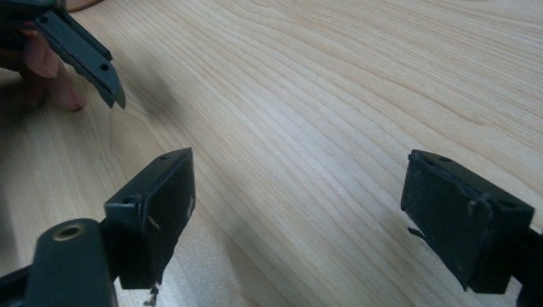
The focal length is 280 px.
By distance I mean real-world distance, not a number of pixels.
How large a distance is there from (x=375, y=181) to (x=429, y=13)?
12.8 cm

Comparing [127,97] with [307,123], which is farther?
[127,97]

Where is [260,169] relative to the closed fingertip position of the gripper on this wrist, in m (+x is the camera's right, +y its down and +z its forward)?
(-0.014, 0.001, 0.017)

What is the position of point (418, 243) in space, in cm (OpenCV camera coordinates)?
(5.5, 3.4, 10.3)

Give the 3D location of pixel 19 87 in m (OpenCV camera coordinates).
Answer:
(-0.173, -0.045, 0.190)

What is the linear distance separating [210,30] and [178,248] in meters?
0.153

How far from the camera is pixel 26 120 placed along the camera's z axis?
0.172 m

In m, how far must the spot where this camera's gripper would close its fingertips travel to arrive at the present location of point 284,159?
0.019

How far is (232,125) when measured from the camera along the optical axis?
0.481ft

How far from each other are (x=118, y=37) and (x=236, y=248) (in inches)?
7.48

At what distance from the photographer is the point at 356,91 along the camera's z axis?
148 millimetres

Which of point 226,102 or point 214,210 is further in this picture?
point 226,102

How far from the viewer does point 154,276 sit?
0.066 meters

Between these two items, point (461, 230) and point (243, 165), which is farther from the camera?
point (243, 165)

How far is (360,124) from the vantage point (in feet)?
0.446

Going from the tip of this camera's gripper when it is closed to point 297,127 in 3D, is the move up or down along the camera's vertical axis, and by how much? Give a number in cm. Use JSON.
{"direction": "up", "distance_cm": 2.0}

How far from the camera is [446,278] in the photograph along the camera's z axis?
0.095 m

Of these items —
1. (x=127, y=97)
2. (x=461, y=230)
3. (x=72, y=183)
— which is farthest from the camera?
(x=127, y=97)

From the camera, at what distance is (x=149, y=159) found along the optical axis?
0.142m

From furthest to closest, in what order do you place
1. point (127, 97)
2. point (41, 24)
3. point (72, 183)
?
point (127, 97) → point (72, 183) → point (41, 24)

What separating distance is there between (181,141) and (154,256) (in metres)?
0.088

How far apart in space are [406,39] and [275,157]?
111mm

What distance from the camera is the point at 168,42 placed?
19.7 centimetres

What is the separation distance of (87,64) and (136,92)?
0.200 feet

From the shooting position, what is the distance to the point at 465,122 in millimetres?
128

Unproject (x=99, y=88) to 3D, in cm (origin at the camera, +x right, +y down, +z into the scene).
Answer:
(-7.5, -2.8, 12.1)

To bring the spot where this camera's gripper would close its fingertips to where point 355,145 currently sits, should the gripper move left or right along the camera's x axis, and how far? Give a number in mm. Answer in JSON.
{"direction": "right", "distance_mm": 31}
